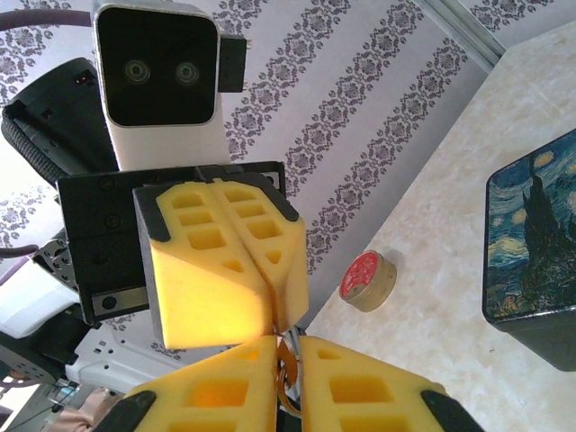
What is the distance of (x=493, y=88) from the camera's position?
65.8 cm

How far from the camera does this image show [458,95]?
0.770m

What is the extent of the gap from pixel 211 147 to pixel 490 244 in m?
0.275

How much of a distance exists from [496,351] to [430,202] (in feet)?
1.026

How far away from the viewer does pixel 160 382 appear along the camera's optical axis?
0.067 metres

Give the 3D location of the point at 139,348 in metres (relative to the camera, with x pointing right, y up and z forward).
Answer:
(-0.192, -0.166, 0.454)

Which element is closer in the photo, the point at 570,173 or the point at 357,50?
the point at 570,173

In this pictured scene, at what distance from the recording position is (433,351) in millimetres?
415

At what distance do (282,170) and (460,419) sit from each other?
144 mm

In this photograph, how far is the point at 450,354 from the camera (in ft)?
1.283

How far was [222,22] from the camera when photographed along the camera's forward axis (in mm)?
675

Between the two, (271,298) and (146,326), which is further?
(146,326)

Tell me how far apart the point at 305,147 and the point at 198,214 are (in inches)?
25.45

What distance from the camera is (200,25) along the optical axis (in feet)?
0.418

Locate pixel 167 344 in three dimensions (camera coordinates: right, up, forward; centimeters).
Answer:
(-3.6, -3.8, 10.6)

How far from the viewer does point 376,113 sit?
0.752 m

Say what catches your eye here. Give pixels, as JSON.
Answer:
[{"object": "key", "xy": [283, 378]}]

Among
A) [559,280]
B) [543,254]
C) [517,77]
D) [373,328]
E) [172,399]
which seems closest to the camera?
[172,399]
